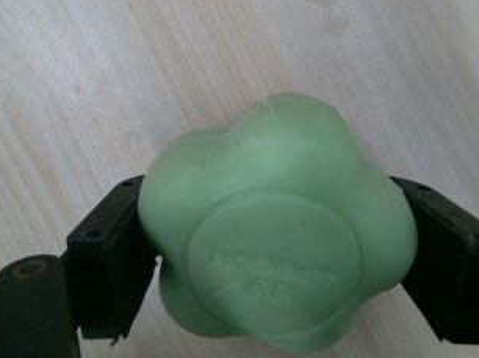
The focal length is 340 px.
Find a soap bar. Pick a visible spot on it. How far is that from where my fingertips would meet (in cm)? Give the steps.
Where the fingertips would meet: pixel (262, 190), depth ≈ 11.2 cm
Soap bar: pixel (279, 227), depth ≈ 6.5 cm
Forward = object depth − fingertip depth = 6.5 − 11.2 = -4.7 cm
Right of the fingertips ≈ -0.1 cm
Down from the fingertips ≈ 0.4 cm
Total distance = √(forward² + right² + down²) = √((-4.7)² + (-0.1)² + 0.4²) = 4.7 cm
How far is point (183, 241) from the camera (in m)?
0.069
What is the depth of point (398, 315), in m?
0.132
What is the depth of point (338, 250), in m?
0.066
